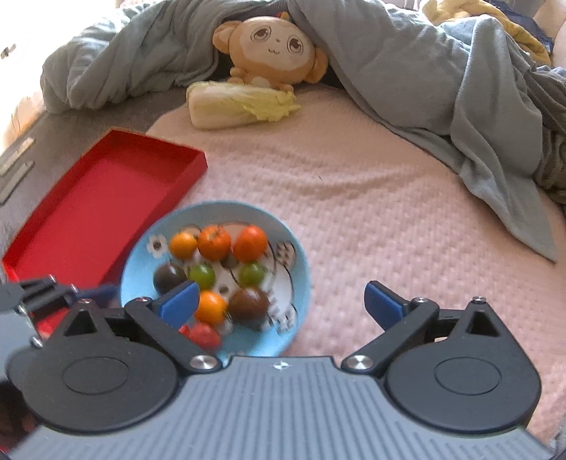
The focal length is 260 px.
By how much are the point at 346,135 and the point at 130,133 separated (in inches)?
14.87

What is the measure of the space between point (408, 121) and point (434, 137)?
0.055 metres

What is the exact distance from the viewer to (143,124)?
475 millimetres

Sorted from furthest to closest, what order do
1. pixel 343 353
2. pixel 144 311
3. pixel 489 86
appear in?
pixel 489 86 → pixel 343 353 → pixel 144 311

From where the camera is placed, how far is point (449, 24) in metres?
0.383

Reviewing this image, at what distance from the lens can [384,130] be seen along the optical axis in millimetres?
432

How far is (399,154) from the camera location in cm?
38.7

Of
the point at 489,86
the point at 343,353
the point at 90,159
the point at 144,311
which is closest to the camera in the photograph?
the point at 144,311

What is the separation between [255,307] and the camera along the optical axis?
0.759 ft

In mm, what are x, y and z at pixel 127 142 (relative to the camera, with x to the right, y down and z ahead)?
(-284, -146, 414)

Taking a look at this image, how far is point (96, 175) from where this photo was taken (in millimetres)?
380

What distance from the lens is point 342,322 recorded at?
24.5 cm

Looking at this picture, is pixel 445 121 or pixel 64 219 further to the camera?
pixel 445 121

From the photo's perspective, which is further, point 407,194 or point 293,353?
point 407,194

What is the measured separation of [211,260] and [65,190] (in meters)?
0.328

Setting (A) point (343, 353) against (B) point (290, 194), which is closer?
(A) point (343, 353)

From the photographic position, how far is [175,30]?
0.498 meters

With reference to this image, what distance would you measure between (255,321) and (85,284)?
0.764 feet

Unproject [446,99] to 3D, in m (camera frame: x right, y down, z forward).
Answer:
(0.286, -0.212, 0.358)

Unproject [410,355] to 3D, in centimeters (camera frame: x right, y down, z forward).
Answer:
(3.2, 3.4, 5.5)

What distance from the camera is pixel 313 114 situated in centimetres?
45.4

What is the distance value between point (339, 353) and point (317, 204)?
0.185m

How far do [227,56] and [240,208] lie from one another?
1.406ft
